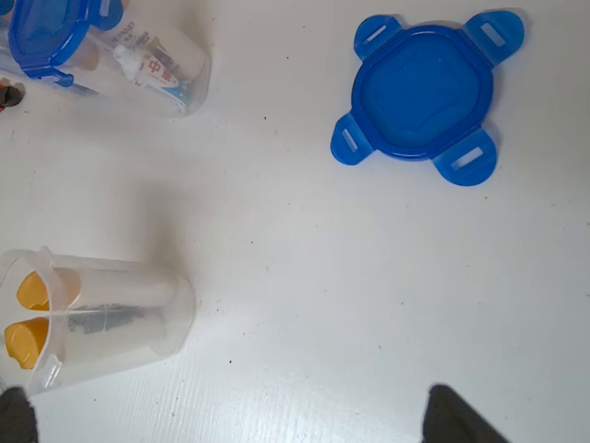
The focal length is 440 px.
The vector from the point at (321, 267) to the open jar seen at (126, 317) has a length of 0.138 m.
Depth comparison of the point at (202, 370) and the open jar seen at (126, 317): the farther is the point at (202, 370).
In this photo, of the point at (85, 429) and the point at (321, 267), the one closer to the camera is the point at (321, 267).
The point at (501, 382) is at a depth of 0.273 m.
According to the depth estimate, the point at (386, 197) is 0.305 m from the camera.
